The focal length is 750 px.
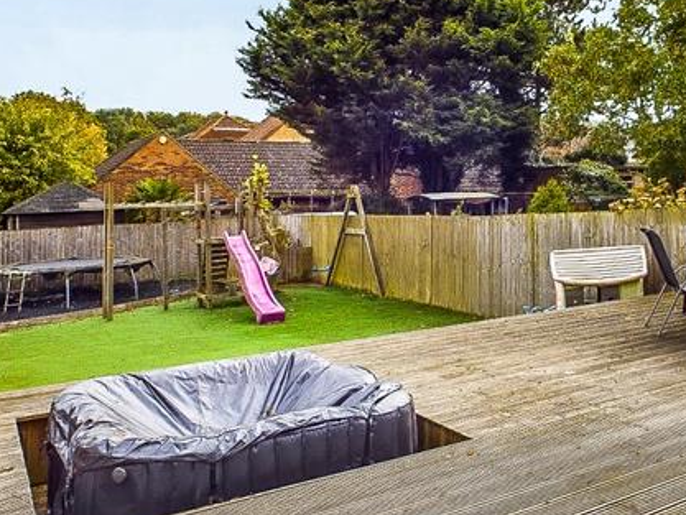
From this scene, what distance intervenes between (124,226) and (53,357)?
6122mm

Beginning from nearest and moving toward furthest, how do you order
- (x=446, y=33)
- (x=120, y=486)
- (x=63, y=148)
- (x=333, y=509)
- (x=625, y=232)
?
(x=333, y=509)
(x=120, y=486)
(x=625, y=232)
(x=446, y=33)
(x=63, y=148)

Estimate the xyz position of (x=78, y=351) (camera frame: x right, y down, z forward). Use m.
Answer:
(-2.99, 1.05, 9.10)

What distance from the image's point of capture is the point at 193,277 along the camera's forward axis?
50.2 feet

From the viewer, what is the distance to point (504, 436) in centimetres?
327

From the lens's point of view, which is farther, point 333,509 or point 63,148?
point 63,148

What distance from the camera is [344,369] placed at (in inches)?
158

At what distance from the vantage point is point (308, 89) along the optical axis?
21.2m

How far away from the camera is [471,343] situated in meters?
5.36

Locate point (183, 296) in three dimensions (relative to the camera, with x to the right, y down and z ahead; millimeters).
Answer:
(-2748, 656, 13737)

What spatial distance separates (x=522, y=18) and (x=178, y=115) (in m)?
45.5

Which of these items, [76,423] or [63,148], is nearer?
[76,423]

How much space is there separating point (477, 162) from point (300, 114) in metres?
5.32

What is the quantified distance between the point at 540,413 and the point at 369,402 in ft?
2.73

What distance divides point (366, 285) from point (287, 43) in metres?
9.91

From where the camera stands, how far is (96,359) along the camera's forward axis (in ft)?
27.9

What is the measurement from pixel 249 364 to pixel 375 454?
56.4 inches

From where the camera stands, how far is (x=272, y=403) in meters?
4.47

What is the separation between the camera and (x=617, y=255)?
7.52 meters

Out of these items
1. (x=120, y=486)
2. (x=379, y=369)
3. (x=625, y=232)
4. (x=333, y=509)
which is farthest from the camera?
(x=625, y=232)

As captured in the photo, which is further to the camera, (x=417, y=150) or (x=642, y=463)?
(x=417, y=150)

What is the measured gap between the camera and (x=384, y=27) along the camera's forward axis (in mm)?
19500

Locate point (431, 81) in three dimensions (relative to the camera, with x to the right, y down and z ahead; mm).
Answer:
(2491, -4836, 20105)
